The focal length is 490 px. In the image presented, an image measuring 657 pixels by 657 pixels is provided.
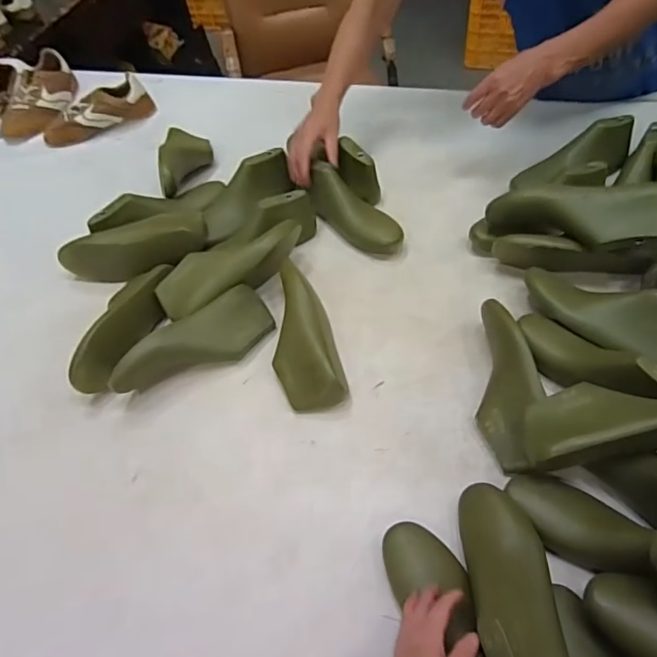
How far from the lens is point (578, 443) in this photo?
0.539 meters

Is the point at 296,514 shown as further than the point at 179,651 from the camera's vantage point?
Yes

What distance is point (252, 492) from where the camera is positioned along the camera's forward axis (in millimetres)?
661

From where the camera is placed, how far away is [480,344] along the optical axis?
0.761 m

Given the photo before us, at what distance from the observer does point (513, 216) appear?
80.8cm

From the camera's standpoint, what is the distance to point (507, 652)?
0.403 m

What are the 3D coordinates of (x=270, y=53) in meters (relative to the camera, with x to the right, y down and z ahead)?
(-0.206, -1.000, 2.050)

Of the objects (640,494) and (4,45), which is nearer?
(640,494)

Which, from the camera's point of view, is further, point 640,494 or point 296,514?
point 296,514

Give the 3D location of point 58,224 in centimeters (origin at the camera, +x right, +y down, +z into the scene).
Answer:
(-68.4, -25.0, 137.1)

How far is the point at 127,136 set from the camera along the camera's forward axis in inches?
51.33

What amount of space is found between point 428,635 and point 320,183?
30.01 inches

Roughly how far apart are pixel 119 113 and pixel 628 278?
3.800 feet

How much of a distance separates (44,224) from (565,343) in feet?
4.210

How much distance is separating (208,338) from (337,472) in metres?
0.276

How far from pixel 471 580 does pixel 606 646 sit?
14.7 centimetres

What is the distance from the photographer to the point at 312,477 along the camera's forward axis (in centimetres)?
66.9

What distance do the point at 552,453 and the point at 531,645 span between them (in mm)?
213

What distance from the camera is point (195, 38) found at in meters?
2.552

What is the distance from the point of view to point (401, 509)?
2.040 feet

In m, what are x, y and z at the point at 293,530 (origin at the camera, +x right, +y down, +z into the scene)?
(-0.047, 0.268, 0.625)

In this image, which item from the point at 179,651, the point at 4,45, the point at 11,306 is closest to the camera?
the point at 179,651

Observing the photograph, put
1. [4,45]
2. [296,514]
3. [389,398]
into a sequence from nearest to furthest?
1. [296,514]
2. [389,398]
3. [4,45]
